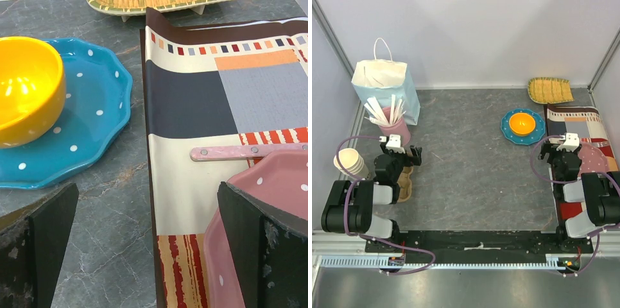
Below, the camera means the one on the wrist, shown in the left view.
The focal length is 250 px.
In gripper-forward terms, how far away is the orange bowl at column 5, row 86 from the tips? (Unit: mm) Roughly is fine.
Answer:
The approach-axis offset between the TCP and the orange bowl at column 5, row 86 is 123 mm.
In gripper-forward terms, how far away is the teal plate at column 95, row 96 from the tips? (Unit: mm) Roughly is fine.
Answer:
The approach-axis offset between the TCP and the teal plate at column 95, row 96 is 142 mm.
The teal plate at column 95, row 96, relative to the gripper: left side or right side?
Answer:
To grasp the teal plate at column 95, row 96, the jaws have to slide left.
Give the horizontal offset in the image from the fingertips to the orange bowl at column 5, row 86. (Unit: mm) Roughly is fine.
Answer:
Compared with the fingertips, the orange bowl at column 5, row 86 sits off to the side by 136 mm to the left.
